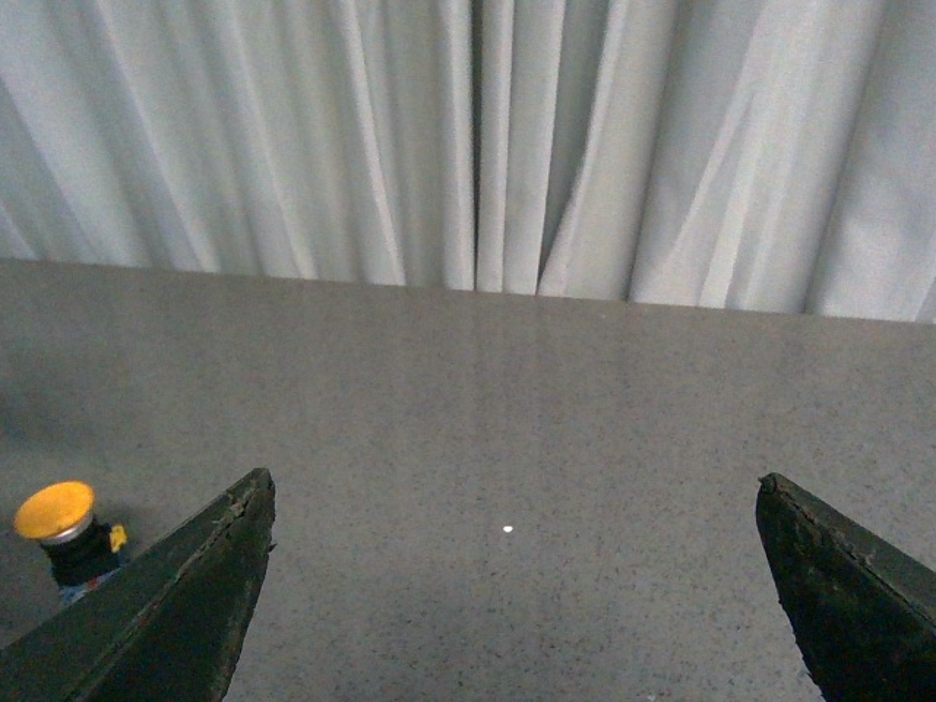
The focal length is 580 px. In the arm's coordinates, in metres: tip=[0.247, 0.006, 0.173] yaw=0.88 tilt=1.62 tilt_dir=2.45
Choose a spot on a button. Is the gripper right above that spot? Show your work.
Button: at (59, 514)
Where the gripper would land: below the image
Error right in the image ≈ -0.237 m
Error up in the image ≈ 0.161 m
Image right, in the arm's axes = (cos(yaw), sin(yaw)) = (cos(0.88), sin(0.88)) = (0.637, 0.771)
Image up, in the arm's axes = (-sin(yaw), cos(yaw)) = (-0.771, 0.637)
Move = error right × image right + error up × image up = -0.237 × (0.637, 0.771) + 0.161 × (-0.771, 0.637) = (-0.275, -0.080) m
New position = tip + move = (0.247, 0.006) + (-0.275, -0.080) = (-0.028, -0.074) m
Length of the move = √((-0.275)² + (-0.080)²) = 0.286 m
Lined up (within 0.02 m)? 0.286 ≥ 0.02, so no
